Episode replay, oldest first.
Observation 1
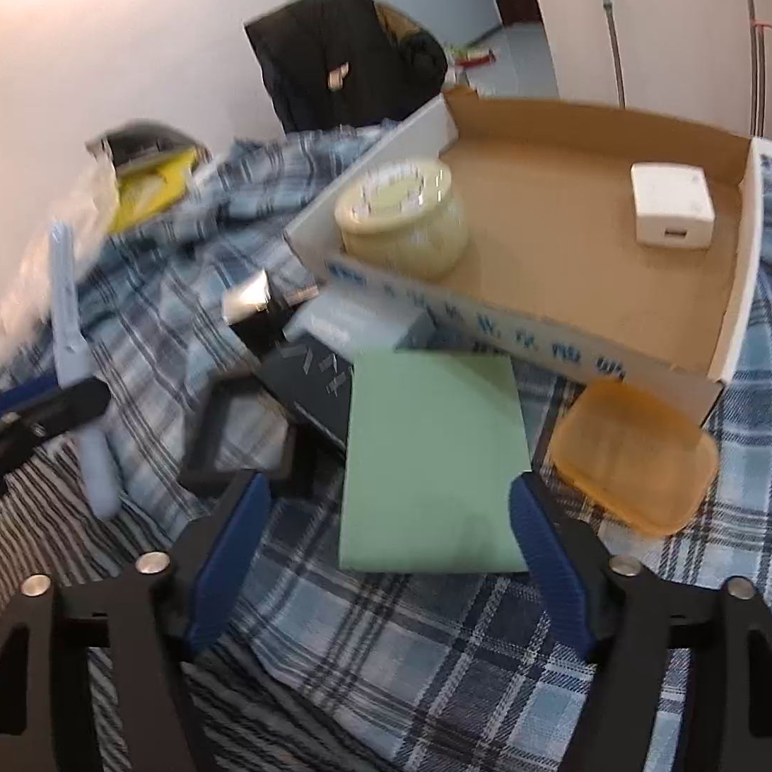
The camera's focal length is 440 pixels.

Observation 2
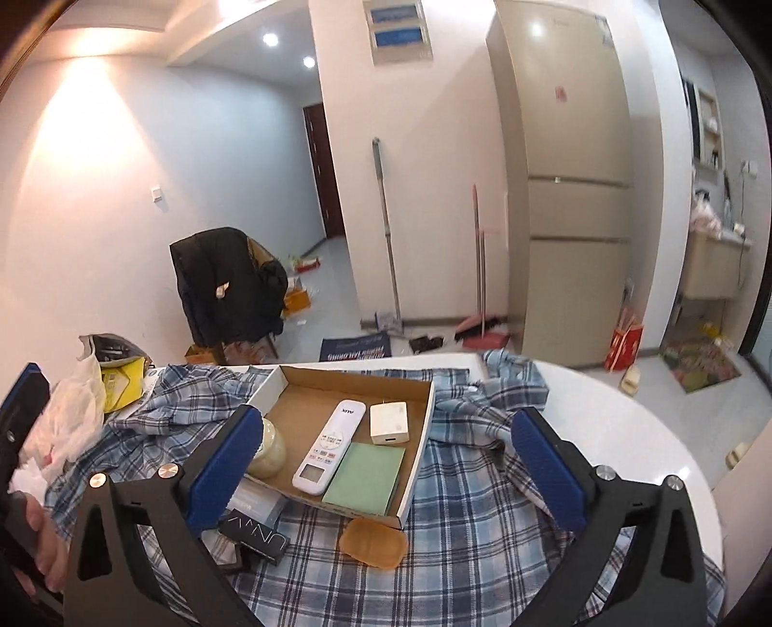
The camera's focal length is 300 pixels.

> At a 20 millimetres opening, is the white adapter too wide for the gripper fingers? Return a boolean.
true
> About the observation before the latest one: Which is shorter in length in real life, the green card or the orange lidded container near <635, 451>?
orange lidded container
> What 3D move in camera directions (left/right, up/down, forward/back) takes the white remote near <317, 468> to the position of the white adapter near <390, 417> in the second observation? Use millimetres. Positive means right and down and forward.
82, -50, 49
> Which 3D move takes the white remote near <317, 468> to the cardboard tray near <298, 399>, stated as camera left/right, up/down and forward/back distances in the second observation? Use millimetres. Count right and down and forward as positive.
-52, -50, 119
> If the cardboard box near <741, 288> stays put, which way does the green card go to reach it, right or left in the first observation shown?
right
